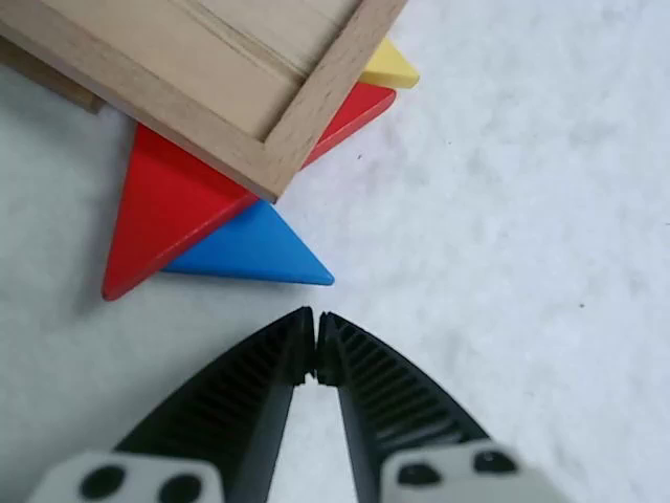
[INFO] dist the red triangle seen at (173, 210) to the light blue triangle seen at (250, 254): 2.2cm
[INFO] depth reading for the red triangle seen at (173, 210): 11.7cm
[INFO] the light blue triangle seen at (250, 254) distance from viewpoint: 12.5cm
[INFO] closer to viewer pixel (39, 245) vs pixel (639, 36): pixel (39, 245)
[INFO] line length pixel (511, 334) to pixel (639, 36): 10.8cm
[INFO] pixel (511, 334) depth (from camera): 14.2cm
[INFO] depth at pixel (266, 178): 11.8cm
